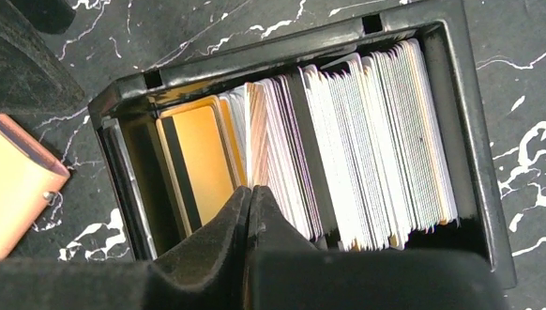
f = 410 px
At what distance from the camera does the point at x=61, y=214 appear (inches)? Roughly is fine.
Approx. 10 in
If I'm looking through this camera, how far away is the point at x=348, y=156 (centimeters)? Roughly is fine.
Approx. 19 cm
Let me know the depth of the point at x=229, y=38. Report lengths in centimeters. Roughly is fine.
Approx. 24 cm
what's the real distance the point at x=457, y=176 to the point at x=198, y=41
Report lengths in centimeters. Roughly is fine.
Approx. 16 cm
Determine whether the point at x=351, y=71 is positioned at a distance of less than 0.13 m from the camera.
Nope
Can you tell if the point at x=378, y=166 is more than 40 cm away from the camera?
Nope
